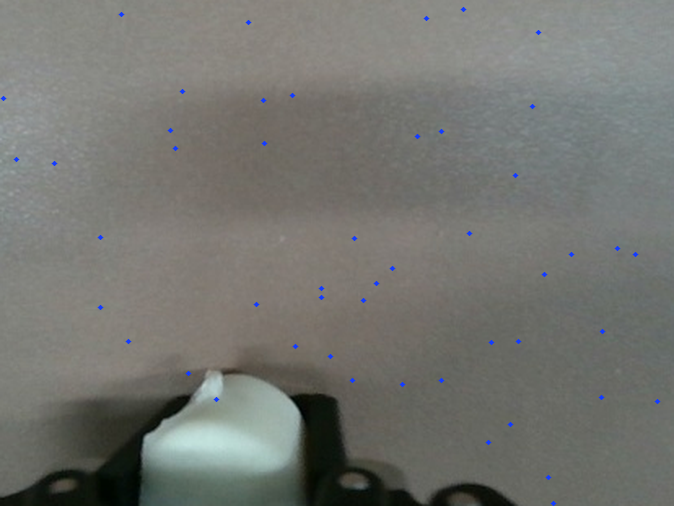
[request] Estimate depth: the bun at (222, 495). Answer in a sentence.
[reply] The bun at (222, 495) lies at roughly 12.4 cm from the camera.
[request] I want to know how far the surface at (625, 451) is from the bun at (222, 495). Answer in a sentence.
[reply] The direct distance between the surface at (625, 451) and the bun at (222, 495) works out to 11.3 cm.
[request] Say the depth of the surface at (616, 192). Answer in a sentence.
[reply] In camera coordinates, the surface at (616, 192) has a depth of 16.5 cm.
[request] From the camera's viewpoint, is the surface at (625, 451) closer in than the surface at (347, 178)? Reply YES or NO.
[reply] NO
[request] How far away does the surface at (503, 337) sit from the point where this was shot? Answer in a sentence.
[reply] Judging by eye, the surface at (503, 337) is 16.6 cm from the camera.
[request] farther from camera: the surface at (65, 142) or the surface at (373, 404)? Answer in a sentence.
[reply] Of the pair the surface at (65, 142) and the surface at (373, 404), the one farther out is the surface at (373, 404).
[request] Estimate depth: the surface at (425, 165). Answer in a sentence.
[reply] Seen from the camera, the surface at (425, 165) lies at a depth of 15.5 cm.
